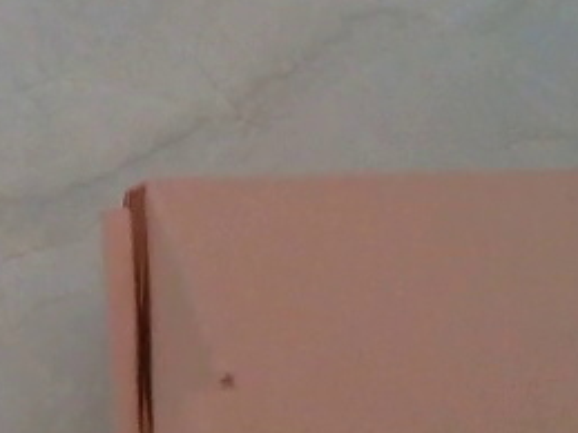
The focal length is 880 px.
depth of the surface at (315,99)
I need it in cm. Reply in plain English.
=> Looks like 25.4 centimeters.
How far does the surface at (186,77) lie from the point of view of this shot? I need it in cm. Reply in plain English.
=> 25.1 centimeters.
How far into the scene is the surface at (487,94), counting from the camera? I need it in cm. Reply in plain English.
=> Its depth is about 26.6 centimeters.
What distance separates the surface at (242,47) from the camera? I need it in cm. Reply in plain English.
=> It's about 26.2 centimeters away.
Guess how far the surface at (10,322) is from the lens. I need it in cm. Reply in plain English.
=> 19.2 centimeters from the camera.
Please give distance of the surface at (487,94) from the surface at (242,47). I need it in cm. Reply in plain English.
=> It's about 7.1 centimeters.
Depth of the surface at (434,103) from the viewer? I need it in cm. Reply in plain English.
=> About 26.0 centimeters.
